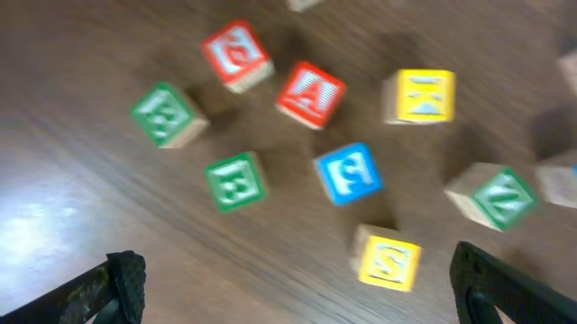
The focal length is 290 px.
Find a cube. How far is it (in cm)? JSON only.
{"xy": [310, 94], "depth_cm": 17.6}
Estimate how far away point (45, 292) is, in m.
0.21
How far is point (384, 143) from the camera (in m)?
0.21
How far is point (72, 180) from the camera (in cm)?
21.1
